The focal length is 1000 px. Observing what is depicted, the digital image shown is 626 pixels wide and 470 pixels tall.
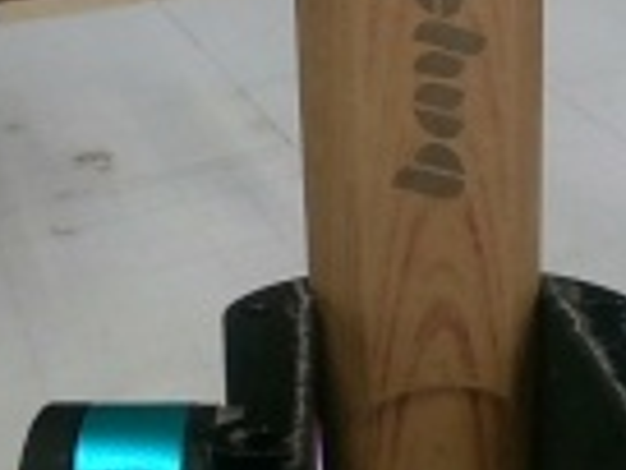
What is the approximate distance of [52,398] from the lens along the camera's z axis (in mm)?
293

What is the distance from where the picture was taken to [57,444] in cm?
7.9

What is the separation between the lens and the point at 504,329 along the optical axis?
9.6cm

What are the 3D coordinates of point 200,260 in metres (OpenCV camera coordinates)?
(-0.040, 0.009, 0.353)

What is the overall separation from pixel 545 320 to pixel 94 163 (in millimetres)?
344

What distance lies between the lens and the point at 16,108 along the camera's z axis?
1.542 ft

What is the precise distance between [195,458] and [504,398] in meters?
0.034

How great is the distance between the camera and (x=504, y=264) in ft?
0.315

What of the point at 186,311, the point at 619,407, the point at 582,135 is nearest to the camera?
the point at 619,407

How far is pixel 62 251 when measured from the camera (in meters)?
0.362

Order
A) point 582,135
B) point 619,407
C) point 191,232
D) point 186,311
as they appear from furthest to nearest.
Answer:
point 582,135, point 191,232, point 186,311, point 619,407

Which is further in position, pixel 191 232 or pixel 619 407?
pixel 191 232

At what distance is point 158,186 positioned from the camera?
400 millimetres

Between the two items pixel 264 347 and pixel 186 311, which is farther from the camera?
pixel 186 311

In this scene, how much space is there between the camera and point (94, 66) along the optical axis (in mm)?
506

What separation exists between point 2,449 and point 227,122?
0.209 metres

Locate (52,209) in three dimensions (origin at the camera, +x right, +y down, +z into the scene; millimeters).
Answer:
(-99, -9, 386)

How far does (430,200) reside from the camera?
95 mm

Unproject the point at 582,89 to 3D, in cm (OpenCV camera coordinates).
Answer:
(12.3, -6.6, 46.5)

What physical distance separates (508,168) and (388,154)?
1.1cm

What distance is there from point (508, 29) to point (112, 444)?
5.2 centimetres
